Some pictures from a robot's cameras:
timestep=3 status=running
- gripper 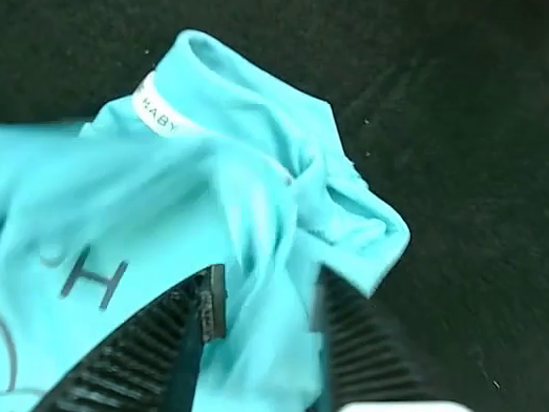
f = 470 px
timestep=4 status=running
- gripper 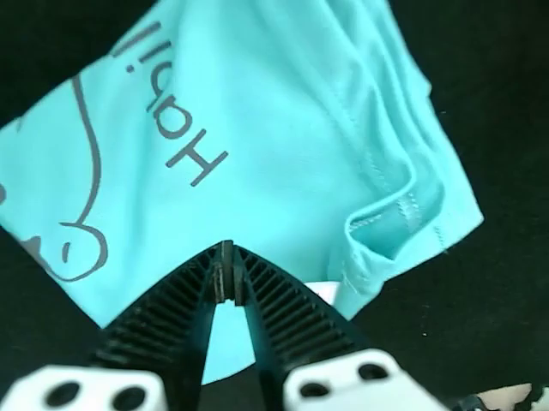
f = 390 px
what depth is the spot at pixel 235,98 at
The depth is 17.4 centimetres.
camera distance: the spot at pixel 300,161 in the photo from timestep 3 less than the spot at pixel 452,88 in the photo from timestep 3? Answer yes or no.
yes
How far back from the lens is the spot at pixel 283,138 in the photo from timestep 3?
Estimated at 15.4 centimetres.
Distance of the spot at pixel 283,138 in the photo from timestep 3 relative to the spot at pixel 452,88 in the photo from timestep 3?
I'd say 7.2 centimetres.
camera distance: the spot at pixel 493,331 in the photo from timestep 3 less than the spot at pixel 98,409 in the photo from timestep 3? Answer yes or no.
no
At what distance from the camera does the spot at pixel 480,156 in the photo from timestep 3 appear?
It's roughly 18.2 centimetres from the lens.
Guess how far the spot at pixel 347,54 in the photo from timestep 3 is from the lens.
That's 18.2 centimetres.
